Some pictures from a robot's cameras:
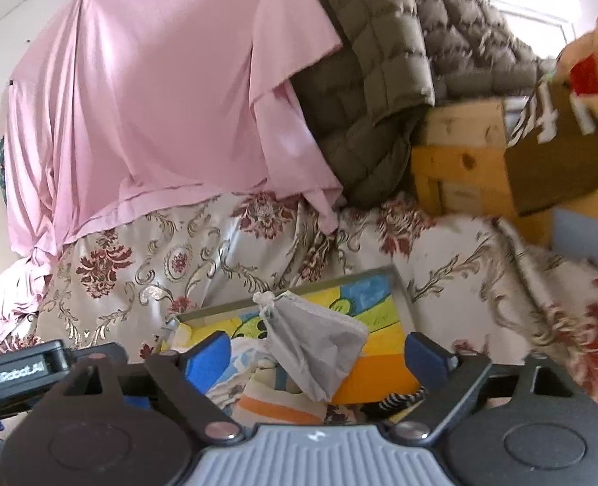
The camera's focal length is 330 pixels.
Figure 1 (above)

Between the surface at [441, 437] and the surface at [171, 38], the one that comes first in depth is the surface at [441, 437].
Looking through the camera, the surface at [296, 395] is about 238 mm away.
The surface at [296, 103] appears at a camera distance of 657 mm.
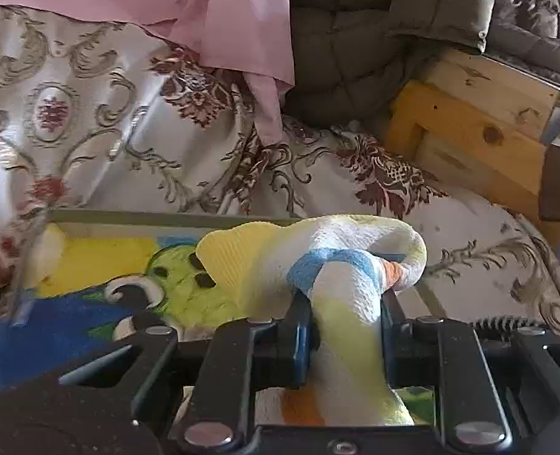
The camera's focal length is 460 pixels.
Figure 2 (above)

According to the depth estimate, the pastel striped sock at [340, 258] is 133 mm from the camera.
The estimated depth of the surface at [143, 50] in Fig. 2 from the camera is 525 mm.
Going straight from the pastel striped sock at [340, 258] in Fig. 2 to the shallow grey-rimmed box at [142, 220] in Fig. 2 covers 326 mm.
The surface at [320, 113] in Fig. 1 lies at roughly 665 mm from the camera.
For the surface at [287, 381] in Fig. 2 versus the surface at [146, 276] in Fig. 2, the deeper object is the surface at [146, 276] in Fig. 2.
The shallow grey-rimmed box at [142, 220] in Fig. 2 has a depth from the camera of 424 mm.
